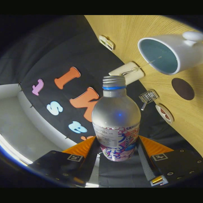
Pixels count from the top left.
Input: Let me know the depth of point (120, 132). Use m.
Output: 0.096 metres
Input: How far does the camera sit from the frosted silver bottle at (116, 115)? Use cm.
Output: 9.4 centimetres
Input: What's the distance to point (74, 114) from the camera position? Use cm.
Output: 90.7 centimetres
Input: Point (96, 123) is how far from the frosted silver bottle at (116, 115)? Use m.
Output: 0.028 metres
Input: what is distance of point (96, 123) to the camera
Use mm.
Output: 106 millimetres
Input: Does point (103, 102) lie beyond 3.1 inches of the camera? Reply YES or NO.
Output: YES
